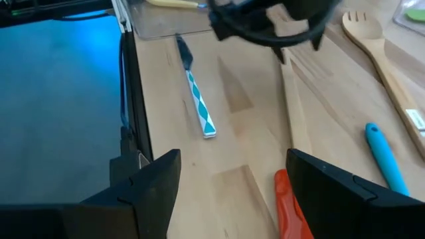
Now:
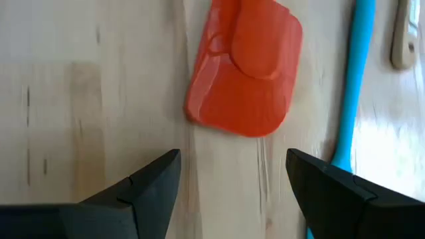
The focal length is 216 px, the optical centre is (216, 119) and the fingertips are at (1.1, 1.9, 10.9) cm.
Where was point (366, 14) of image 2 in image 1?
[378, 142]
